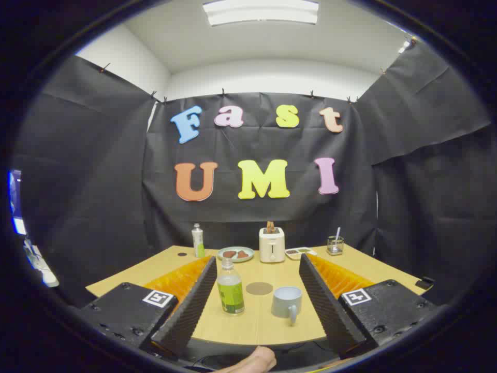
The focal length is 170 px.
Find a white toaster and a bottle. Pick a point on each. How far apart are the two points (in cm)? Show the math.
White toaster: at (272, 245), depth ~ 75.6 cm
Bottle: at (230, 288), depth ~ 32.5 cm
Gap across the image ~ 13.3 cm
Depth gap = 75.6 - 32.5 = 43.1 cm
Distance = sqrt(gap across the image**2 + depth gap**2) = sqrt(13.3**2 + 43.1**2) = 45.1 cm
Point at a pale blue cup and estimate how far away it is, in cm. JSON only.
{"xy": [286, 302], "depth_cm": 31.3}
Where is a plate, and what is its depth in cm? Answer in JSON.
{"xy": [235, 254], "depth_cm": 87.5}
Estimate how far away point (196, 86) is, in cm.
125.7
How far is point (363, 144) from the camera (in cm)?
113.9
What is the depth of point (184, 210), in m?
1.078
